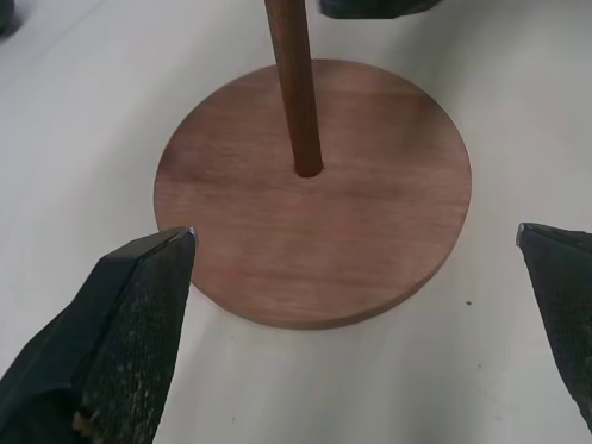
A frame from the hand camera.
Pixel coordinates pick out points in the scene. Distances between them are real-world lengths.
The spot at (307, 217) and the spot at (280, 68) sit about 6.5cm from each other.
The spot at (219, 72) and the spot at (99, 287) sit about 20.9cm from each other.
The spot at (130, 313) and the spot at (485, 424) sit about 13.3cm from each other.
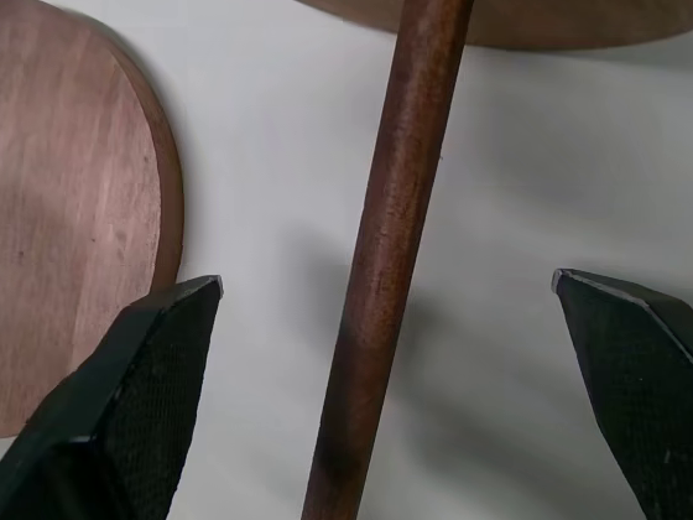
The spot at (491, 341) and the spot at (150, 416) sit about 8.4cm from each other.
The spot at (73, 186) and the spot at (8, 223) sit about 2.9cm from each other.
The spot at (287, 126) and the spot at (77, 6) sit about 9.3cm from each other.
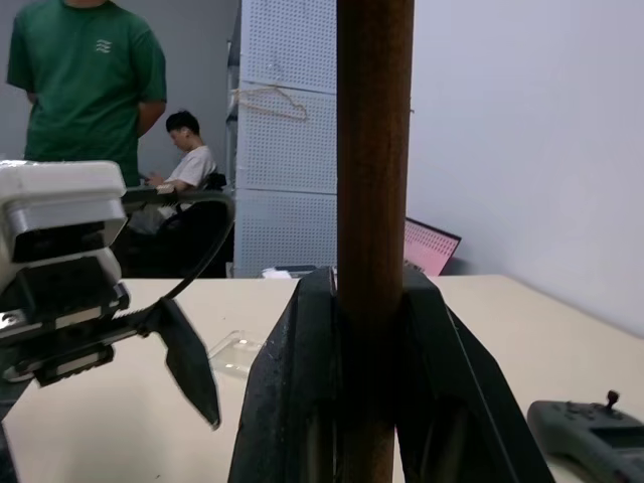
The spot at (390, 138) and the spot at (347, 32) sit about 1.8cm from each other.
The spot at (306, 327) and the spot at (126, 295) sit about 16.5cm from each other.
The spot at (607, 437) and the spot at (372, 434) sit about 35.0cm from each other.
